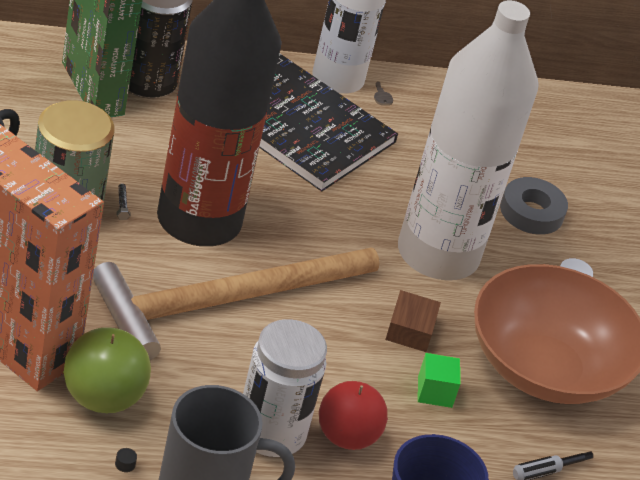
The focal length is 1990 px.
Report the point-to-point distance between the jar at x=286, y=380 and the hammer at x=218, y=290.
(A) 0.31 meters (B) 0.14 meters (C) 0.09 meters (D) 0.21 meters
(D) 0.21 meters
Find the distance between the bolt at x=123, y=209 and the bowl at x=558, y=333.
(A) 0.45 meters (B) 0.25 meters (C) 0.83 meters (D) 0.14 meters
(A) 0.45 meters
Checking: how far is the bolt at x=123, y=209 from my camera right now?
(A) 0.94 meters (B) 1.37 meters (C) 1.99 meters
(C) 1.99 meters
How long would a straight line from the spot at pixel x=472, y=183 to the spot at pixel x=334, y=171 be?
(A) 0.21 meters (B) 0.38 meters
(A) 0.21 meters
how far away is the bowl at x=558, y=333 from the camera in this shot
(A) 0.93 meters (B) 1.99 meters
(B) 1.99 meters
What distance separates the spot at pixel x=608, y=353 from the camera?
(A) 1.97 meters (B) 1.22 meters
(A) 1.97 meters
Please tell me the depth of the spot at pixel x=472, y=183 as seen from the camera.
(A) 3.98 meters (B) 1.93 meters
(B) 1.93 meters
